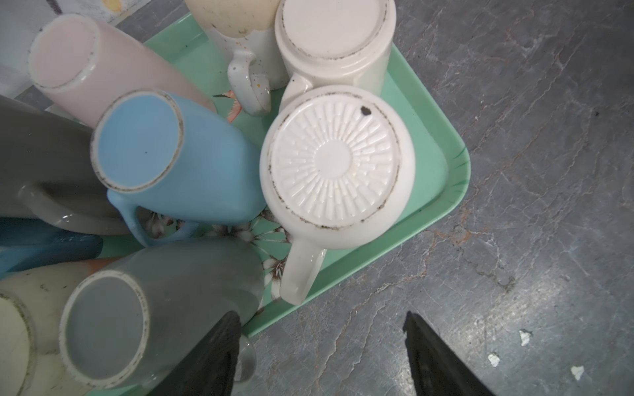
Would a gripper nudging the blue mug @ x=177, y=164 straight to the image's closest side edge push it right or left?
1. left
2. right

1. left

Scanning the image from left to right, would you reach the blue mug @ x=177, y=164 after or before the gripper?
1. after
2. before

2. before

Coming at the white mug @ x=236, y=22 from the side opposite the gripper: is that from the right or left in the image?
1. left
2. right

1. left

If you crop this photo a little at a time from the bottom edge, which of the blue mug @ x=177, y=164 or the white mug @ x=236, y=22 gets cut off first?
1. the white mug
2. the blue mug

2. the blue mug

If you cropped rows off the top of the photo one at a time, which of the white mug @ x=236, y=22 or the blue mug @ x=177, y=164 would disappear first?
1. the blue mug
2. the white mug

2. the white mug

